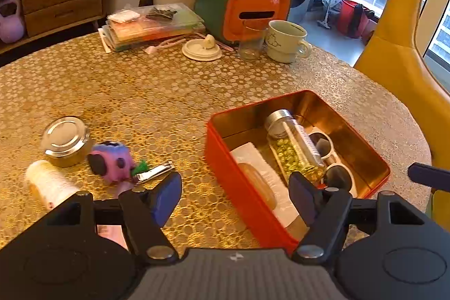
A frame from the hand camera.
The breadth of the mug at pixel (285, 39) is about 0.086 m.
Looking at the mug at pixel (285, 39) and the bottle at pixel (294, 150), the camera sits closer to the bottle.
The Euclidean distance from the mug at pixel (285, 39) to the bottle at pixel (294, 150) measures 0.289 m.
